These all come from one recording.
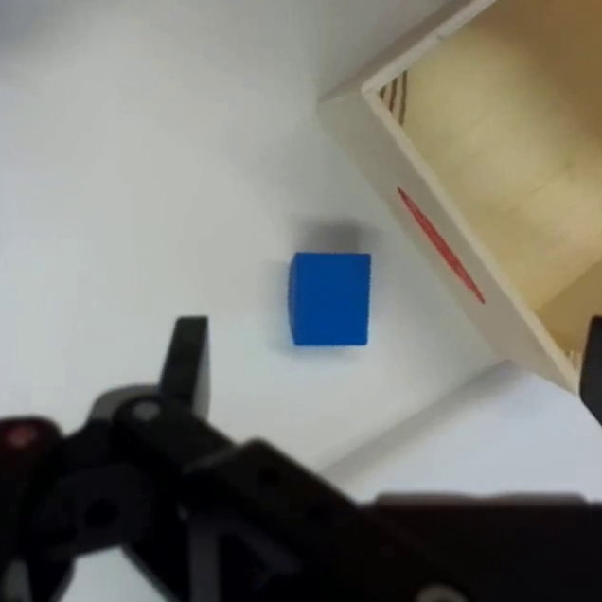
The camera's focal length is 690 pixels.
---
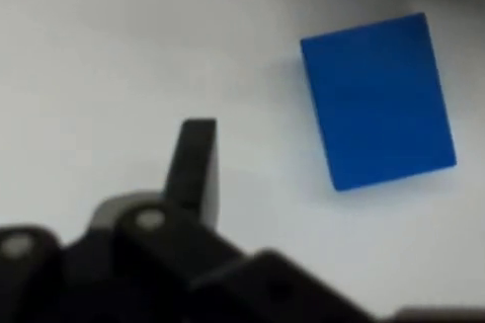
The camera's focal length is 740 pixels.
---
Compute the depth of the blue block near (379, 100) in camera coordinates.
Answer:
0.172 meters
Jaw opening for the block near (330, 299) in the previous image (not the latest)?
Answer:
0.032 meters
